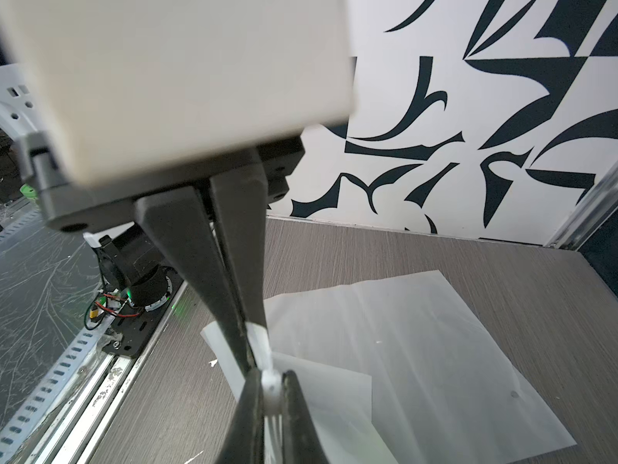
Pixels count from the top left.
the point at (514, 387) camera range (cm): 36.0
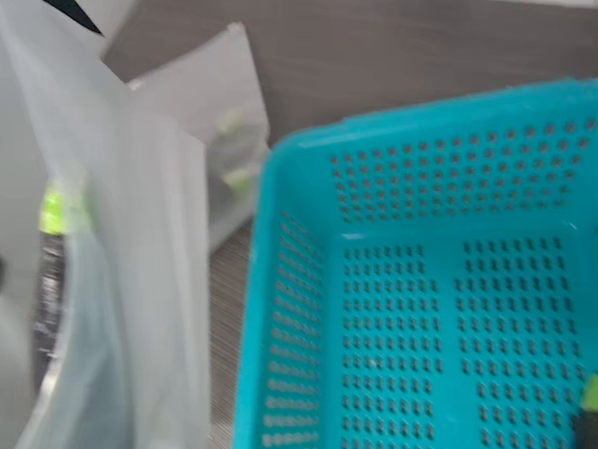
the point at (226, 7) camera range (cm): 58.0
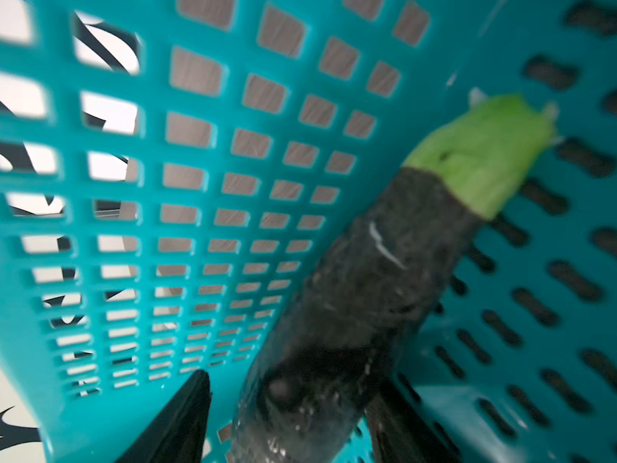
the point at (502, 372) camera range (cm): 6.8
